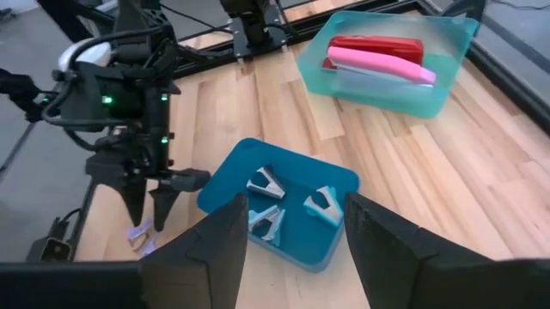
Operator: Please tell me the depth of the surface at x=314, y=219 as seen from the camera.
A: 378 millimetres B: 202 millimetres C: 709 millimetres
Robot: A
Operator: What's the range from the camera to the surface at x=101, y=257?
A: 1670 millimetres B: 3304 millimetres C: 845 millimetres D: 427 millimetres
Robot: D
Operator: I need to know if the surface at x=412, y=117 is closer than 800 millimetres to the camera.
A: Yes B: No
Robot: A
